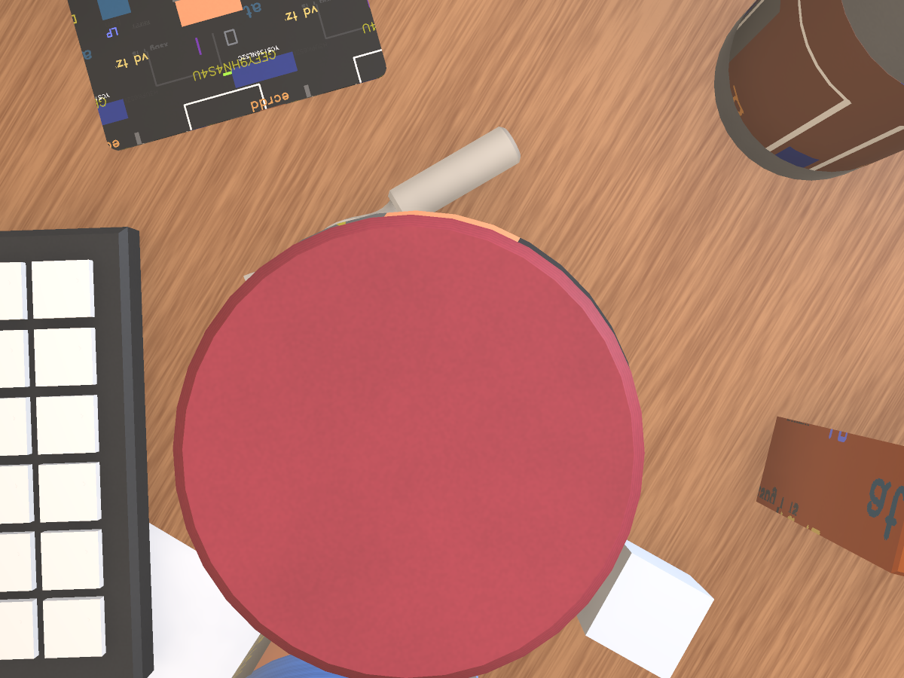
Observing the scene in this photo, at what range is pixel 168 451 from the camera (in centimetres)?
28.0

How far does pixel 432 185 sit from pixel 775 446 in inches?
4.93

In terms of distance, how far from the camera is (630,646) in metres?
0.254

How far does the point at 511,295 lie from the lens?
13.9 centimetres

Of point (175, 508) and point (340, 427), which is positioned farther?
point (175, 508)

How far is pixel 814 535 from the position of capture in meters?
0.280

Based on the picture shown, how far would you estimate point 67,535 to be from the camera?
263 mm

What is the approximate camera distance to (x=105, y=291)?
0.266 m

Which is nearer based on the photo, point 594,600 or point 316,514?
point 316,514

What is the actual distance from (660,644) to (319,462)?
5.99 inches

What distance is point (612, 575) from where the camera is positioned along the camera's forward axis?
0.850 ft

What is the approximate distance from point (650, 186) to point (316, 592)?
0.181 metres

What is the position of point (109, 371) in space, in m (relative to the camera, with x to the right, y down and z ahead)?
(-0.097, 0.009, 0.266)

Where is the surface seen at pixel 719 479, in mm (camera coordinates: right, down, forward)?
(80, 42, 280)

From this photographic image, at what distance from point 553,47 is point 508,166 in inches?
1.58

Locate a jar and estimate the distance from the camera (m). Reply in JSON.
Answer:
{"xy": [409, 447], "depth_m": 0.139}

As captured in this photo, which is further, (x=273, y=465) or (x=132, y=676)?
(x=132, y=676)

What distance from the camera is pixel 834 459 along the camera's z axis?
23.3 centimetres
